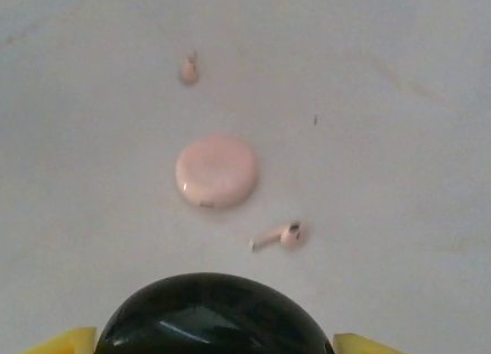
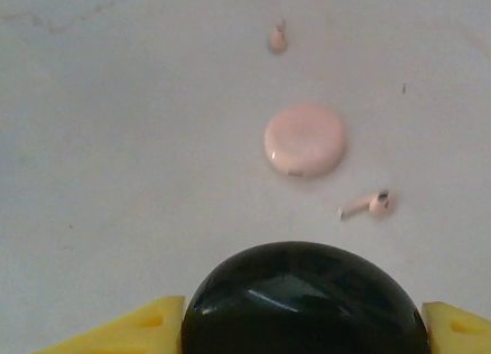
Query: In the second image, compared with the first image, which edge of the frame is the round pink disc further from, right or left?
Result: left
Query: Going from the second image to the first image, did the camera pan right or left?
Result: right
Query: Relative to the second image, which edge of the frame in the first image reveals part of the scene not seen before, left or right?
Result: right
